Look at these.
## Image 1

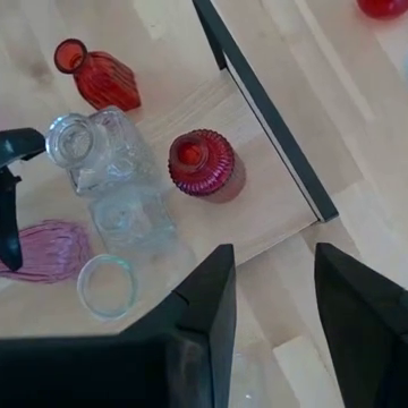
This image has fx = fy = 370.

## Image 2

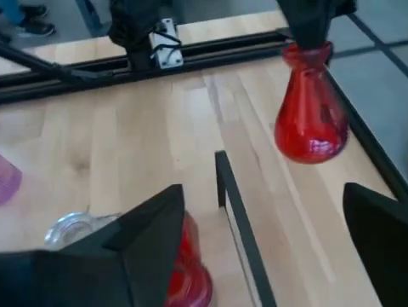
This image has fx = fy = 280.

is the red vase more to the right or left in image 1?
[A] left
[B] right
A
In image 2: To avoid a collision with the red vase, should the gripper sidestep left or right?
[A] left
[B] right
A
